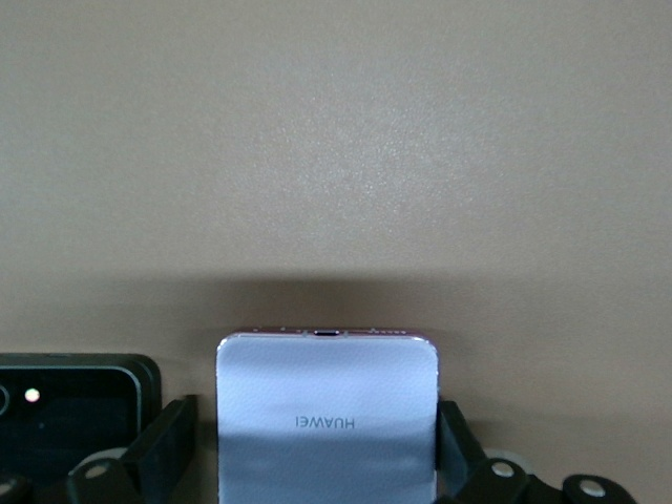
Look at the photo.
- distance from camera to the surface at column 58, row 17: 143 mm
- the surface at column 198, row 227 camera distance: 148 mm
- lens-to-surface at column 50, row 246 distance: 148 mm
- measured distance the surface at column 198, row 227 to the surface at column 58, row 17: 88 mm
